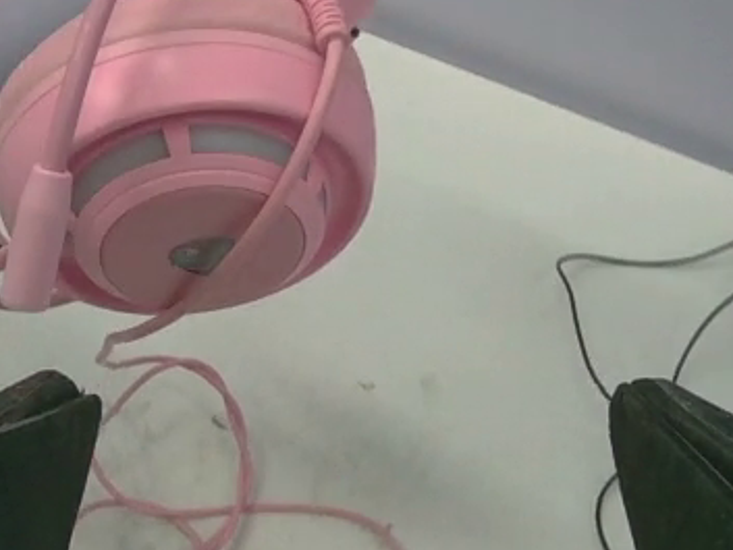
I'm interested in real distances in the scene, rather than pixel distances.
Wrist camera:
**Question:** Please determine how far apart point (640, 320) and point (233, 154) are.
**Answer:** 39.2 cm

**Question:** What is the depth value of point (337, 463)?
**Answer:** 51.8 cm

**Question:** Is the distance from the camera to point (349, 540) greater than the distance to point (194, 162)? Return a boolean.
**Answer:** true

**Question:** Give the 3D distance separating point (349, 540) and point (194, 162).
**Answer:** 31.8 cm

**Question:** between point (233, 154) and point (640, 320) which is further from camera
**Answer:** point (640, 320)

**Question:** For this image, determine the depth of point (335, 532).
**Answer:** 49.1 cm

